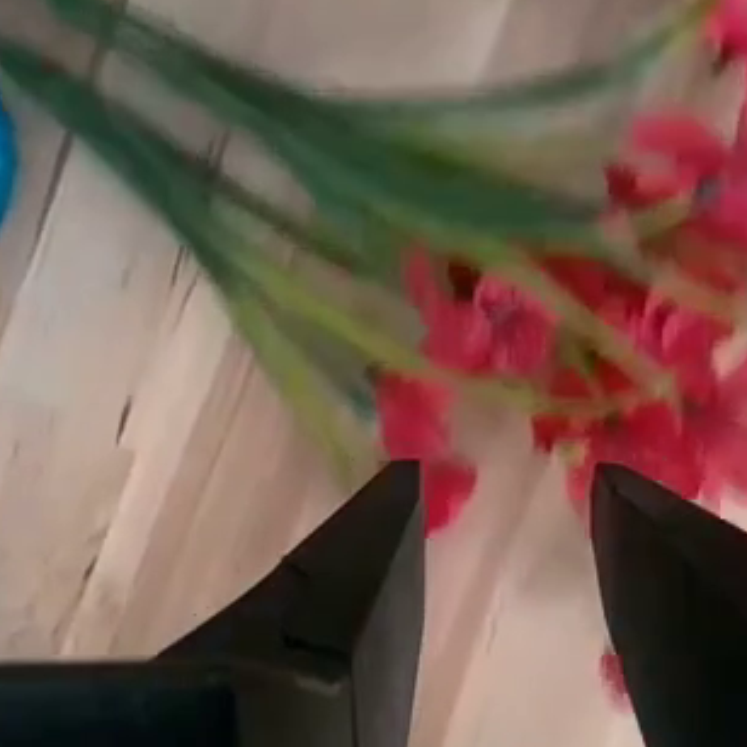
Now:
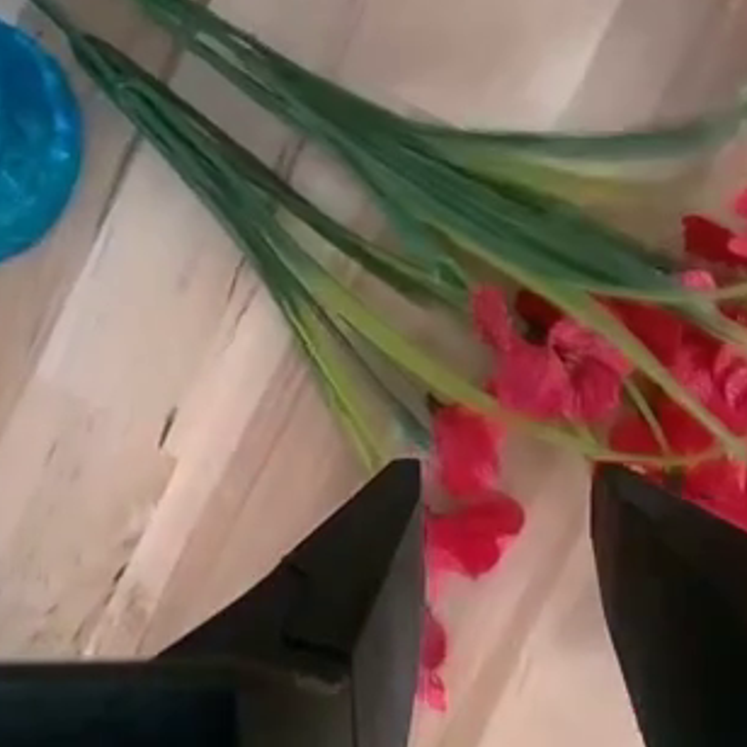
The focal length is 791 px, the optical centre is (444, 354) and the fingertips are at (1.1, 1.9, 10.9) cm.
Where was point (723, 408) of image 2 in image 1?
[655, 350]
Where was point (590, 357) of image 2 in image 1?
[518, 310]
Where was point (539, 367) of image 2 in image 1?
[469, 325]
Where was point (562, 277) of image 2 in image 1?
[480, 232]
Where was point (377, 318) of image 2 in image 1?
[313, 296]
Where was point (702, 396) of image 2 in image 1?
[633, 340]
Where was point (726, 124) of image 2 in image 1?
[625, 66]
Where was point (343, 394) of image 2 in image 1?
[288, 374]
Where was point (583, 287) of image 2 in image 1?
[499, 239]
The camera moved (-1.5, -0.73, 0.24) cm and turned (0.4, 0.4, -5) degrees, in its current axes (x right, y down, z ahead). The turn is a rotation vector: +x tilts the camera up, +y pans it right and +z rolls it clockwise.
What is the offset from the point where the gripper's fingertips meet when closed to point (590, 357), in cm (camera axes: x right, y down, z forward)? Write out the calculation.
Match in image 1: (518, 310)
Lens distortion: small
With the camera's turn undone = (518, 310) rotated by (-0.4, -0.4, 5) degrees = (516, 322)
Parallax in x = 516 - 590 = -74 px
Pixels from centre = 516 - 444 = 72 px
Depth = (focal length * move right - pixels from centre * move ahead) / parallax = (791 * (-1.5) - 72 * 0.24) / (-74) = (-1186.5 - 17.28) / (-74) = -1203.78 / (-74) = 16.3 cm
Right of the camera = (x - centre x) * depth / focal length = (590 - 444) * 16.3 / 791 = 3.0 cm
Down from the camera = (y - centre y) * depth / focal length = (357 - 354) * 16.3 / 791 = 0.1 cm
Offset = (right, down, depth) - fingertips = (3.0, 0.1, 16.3) - (1.1, 1.9, 10.9) = (1.9, -1.8, 5.4) cm
Between the fingers? no
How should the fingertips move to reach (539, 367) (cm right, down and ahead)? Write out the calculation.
Match in image 1: (469, 325)
Lens distortion: small
With the camera's turn undone = (469, 325) rotated by (-0.4, -0.4, 5) degrees = (466, 333)
Parallax in x = 466 - 539 = -73 px
Pixels from centre = 466 - 444 = 22 px
Depth = (focal length * move right - pixels from centre * move ahead) / parallax = (791 * (-1.5) - 22 * 0.24) / (-73) = (-1186.5 - 5.28) / (-73) = -1191.78 / (-73) = 16.3 cm
Right of the camera = (x - centre x) * depth / focal length = (539 - 444) * 16.3 / 791 = 2.0 cm
Down from the camera = (y - centre y) * depth / focal length = (367 - 354) * 16.3 / 791 = 0.3 cm
Offset = (right, down, depth) - fingertips = (2.0, 0.3, 16.3) - (1.1, 1.9, 10.9) = (0.9, -1.6, 5.4) cm
Between the fingers? no
